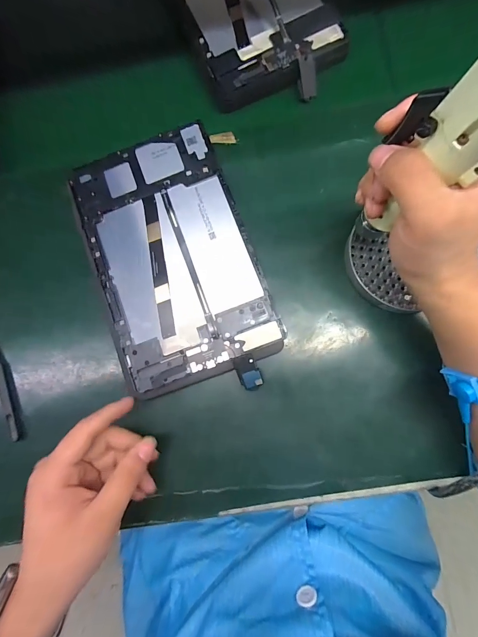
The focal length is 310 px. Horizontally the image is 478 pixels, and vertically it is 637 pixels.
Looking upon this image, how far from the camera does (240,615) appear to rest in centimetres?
29.7

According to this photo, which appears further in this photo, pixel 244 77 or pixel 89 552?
pixel 244 77

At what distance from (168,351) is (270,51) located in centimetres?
33.0

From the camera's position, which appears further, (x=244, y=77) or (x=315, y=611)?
(x=244, y=77)

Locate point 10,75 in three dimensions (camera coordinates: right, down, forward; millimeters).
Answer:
(-301, -320, 407)

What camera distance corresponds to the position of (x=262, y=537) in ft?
1.19

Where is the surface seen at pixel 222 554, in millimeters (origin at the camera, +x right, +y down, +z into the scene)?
(-19, 263, 352)

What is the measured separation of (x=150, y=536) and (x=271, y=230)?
1.287ft

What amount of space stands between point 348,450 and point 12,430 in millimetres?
329

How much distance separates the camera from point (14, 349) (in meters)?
0.33

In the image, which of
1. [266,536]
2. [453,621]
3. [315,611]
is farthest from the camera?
[453,621]

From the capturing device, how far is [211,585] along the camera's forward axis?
0.33 metres

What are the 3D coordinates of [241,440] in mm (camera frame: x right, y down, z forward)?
(2, 119, 306)

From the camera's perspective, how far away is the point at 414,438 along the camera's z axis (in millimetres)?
291

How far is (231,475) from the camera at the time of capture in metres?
0.30

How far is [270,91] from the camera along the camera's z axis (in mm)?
337

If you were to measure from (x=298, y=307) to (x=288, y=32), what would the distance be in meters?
0.29

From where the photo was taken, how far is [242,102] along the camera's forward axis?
0.34 meters

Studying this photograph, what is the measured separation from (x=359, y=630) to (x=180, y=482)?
0.21m

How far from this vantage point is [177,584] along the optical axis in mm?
342

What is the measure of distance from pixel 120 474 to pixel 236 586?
191mm

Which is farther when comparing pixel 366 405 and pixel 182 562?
pixel 182 562

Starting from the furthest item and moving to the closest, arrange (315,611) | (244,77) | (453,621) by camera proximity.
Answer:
1. (453,621)
2. (244,77)
3. (315,611)
